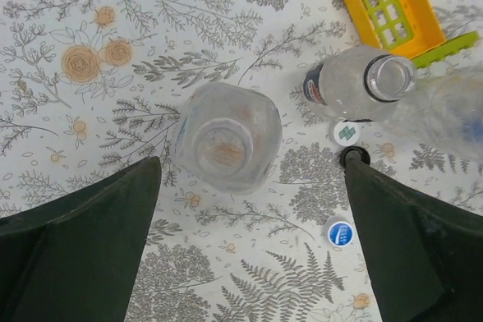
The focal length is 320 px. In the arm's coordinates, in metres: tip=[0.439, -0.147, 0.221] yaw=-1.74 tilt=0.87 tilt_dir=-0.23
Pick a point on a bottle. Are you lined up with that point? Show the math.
Bottle: pixel (358, 84)
Where the gripper would land if lowered straight down: (251, 162)
Gap right in the image ≈ 0.072 m
Gap up in the image ≈ 0.046 m
Image right, in the arm's axes = (cos(yaw), sin(yaw)) = (cos(-1.74), sin(-1.74)) = (-0.168, -0.986)
Image up, in the arm's axes = (-sin(yaw), cos(yaw)) = (0.986, -0.168)
Move = gap right × image right + gap up × image up = 0.072 × (-0.168, -0.986) + 0.046 × (0.986, -0.168) = (0.033, -0.079) m
New position = tip + move = (0.439, -0.147) + (0.033, -0.079) = (0.472, -0.226) m
Length of the move = √(0.033² + (-0.079)²) = 0.086 m
Lined up (within 0.02 m)? 0.086 ≥ 0.02, so no
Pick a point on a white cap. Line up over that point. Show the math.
White cap: pixel (343, 131)
Where the gripper would land if lowered straight down: (251, 162)
Gap right in the image ≈ 0.104 m
Gap up in the image ≈ 0.013 m
Image right, in the arm's axes = (cos(yaw), sin(yaw)) = (cos(-1.74), sin(-1.74)) = (-0.168, -0.986)
Image up, in the arm's axes = (-sin(yaw), cos(yaw)) = (0.986, -0.168)
Move = gap right × image right + gap up × image up = 0.104 × (-0.168, -0.986) + 0.013 × (0.986, -0.168) = (-0.005, -0.105) m
New position = tip + move = (0.439, -0.147) + (-0.005, -0.105) = (0.434, -0.252) m
Length of the move = √((-0.005)² + (-0.105)²) = 0.105 m
Lined up before moving (within 0.02 m)? 0.105 ≥ 0.02, so no
